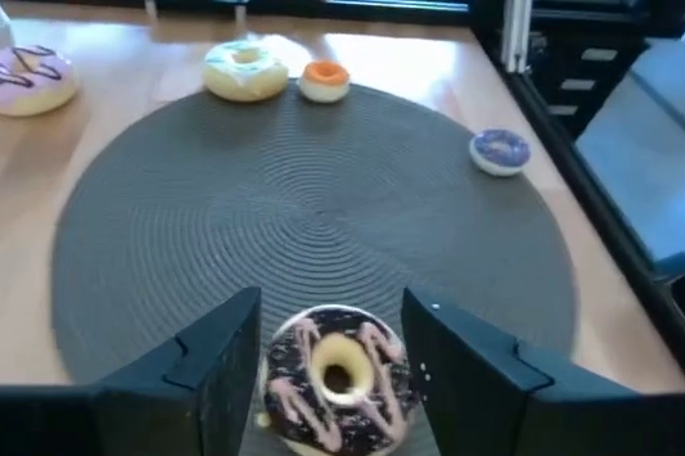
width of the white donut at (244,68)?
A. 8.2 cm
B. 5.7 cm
A

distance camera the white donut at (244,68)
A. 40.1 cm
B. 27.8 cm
A

